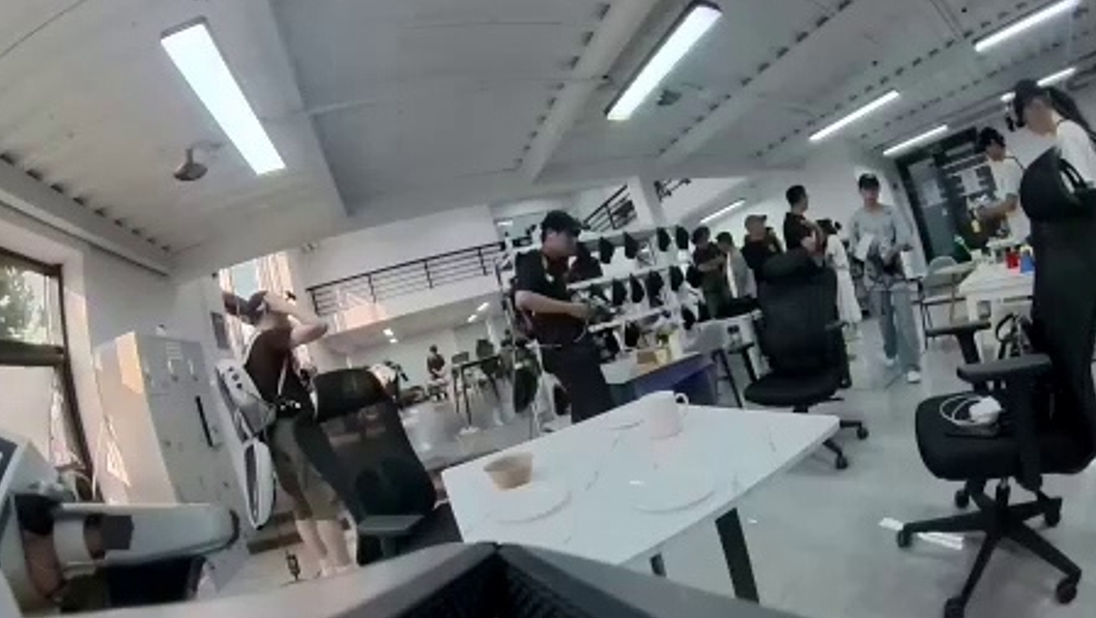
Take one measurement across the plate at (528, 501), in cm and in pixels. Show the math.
Real size ≈ 15.2 cm
Opposite edges: (490, 513), (565, 491)
Apparent size = √((565 − 490)² + (513 − 491)²) = 78 px
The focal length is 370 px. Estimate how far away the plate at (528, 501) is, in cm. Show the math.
Distance = focal length × real size / apparent size = 370 × 15.2 / 78 = 72.1 cm
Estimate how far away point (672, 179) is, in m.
4.18
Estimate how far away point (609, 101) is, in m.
2.78
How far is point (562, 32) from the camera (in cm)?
191.4
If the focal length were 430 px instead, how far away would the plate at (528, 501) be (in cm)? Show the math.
Distance = focal length × real size / apparent size = 430 × 15.2 / 78 = 83.8 cm
